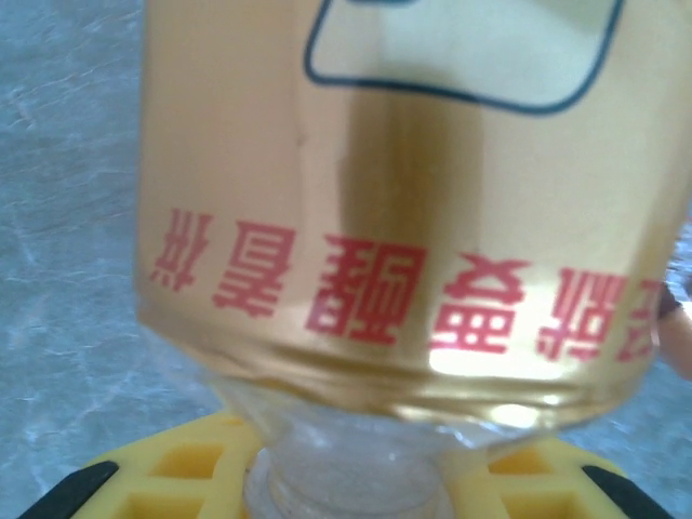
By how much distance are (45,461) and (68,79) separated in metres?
0.176

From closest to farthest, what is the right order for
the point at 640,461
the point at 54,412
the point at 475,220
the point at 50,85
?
the point at 475,220 < the point at 54,412 < the point at 50,85 < the point at 640,461

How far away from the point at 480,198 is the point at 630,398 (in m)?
0.261

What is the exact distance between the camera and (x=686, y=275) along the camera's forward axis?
20.5cm

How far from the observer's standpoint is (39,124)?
0.201 meters

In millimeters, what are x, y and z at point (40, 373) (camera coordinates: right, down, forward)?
(-128, 48, 179)

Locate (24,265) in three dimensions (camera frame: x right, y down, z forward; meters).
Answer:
(-0.140, 0.002, 0.186)

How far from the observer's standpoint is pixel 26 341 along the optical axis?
0.592 ft

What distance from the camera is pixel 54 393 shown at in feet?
0.587

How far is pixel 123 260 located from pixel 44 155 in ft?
0.205

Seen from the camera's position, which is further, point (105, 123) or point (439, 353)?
point (105, 123)

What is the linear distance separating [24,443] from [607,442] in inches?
11.29

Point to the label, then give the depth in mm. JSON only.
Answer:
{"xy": [400, 216], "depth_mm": 49}

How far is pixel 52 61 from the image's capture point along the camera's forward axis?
0.209m

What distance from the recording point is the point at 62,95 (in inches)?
8.11

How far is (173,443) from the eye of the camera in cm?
6.7

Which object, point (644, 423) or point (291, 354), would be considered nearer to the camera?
point (291, 354)

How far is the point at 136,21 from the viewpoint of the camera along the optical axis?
0.734 ft
